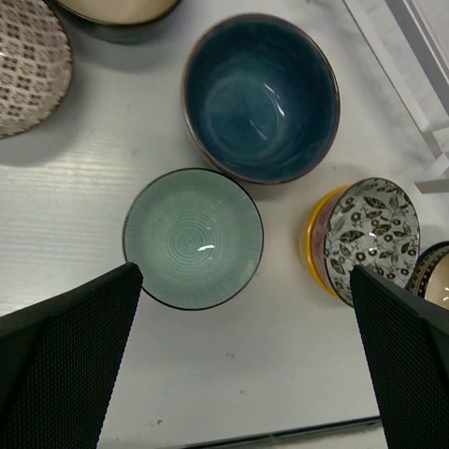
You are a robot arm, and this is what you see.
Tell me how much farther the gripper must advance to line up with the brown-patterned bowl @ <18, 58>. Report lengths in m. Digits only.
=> 0.20
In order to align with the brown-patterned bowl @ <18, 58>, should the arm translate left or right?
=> left
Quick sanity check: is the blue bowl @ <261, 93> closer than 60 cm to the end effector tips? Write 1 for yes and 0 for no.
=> 1
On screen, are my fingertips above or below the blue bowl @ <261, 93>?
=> below
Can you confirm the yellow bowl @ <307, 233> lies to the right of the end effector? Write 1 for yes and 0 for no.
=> 1
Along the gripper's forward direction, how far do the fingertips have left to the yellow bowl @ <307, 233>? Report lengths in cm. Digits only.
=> 14
